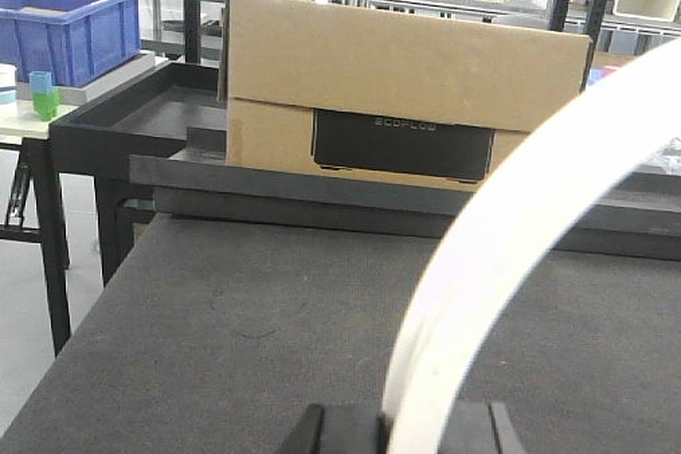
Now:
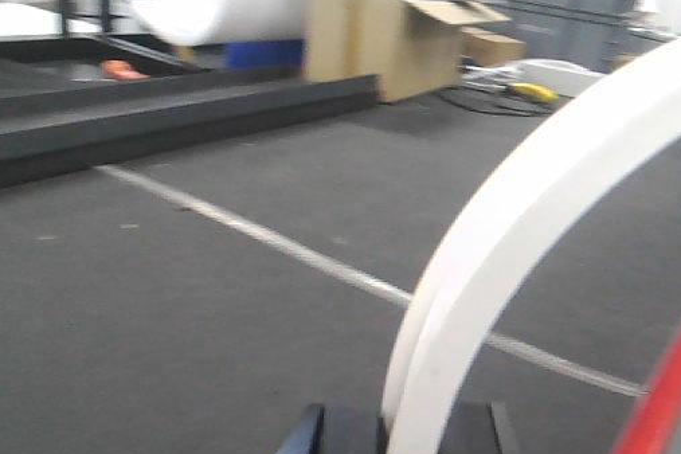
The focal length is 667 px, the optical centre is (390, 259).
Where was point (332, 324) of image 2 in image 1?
[647, 332]
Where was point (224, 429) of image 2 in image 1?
[559, 399]
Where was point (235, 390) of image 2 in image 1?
[563, 369]
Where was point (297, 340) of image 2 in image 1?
[615, 339]
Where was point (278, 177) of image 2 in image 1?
hidden
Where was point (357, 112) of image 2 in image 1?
hidden
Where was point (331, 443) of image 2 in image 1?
on the gripper
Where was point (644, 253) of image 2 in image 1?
out of view
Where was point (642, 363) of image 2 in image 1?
out of view
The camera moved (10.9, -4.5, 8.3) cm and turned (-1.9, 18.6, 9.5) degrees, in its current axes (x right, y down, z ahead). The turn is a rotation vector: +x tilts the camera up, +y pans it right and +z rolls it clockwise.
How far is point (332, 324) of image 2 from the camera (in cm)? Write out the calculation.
Same point in image 1: (647, 332)
Lens distortion: small
Corrected for the turn = (647, 332) rotated by (1.9, -18.6, -9.5) degrees = (425, 282)
Parallax in x = 425 - 332 = 93 px
Pixels from centre = 425 - 390 = 35 px
Depth = (focal length · move right - pixels from centre · move ahead) / parallax = (667 · 10.9 - 35 · 8.3) / 93 = (7270.3 - 290.5) / 93 = 6979.8 / 93 = 75.1 cm
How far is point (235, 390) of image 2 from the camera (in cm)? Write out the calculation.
Same point in image 1: (563, 369)
Lens distortion: small
Corrected for the turn = (563, 369) rotated by (1.9, -18.6, -9.5) degrees = (357, 332)
Parallax in x = 357 - 235 = 122 px
Pixels from centre = 357 - 390 = -33 px
Depth = (focal length · move right - pixels from centre · move ahead) / parallax = (667 · 10.9 - (-33) · 8.3) / 122 = (7270.3 - (-273.9)) / 122 = 7544.2 / 122 = 61.8 cm
